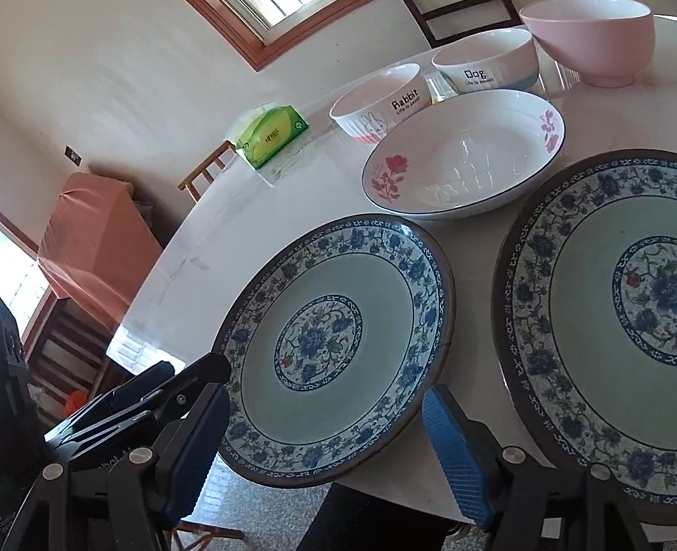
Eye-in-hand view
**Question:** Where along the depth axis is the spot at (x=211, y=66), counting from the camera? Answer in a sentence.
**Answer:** In camera coordinates, the spot at (x=211, y=66) has a depth of 1.22 m.

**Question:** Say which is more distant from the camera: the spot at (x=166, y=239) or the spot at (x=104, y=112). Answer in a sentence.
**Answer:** From the camera's viewpoint, the farther of the spot at (x=166, y=239) and the spot at (x=104, y=112) is the spot at (x=166, y=239).

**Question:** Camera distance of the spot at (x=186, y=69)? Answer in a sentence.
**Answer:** Measured from the camera, the spot at (x=186, y=69) is 1.25 m away.

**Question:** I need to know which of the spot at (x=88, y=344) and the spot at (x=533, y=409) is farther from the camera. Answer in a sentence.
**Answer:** Between the spot at (x=88, y=344) and the spot at (x=533, y=409), the more distant from the lens is the spot at (x=88, y=344).

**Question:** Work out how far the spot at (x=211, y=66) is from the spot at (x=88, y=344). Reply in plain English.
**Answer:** Straight-line distance, the spot at (x=211, y=66) to the spot at (x=88, y=344): 2.37 m.

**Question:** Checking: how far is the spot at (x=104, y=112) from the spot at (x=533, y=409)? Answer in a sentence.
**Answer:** The Euclidean distance from the spot at (x=104, y=112) to the spot at (x=533, y=409) measures 2.39 m.

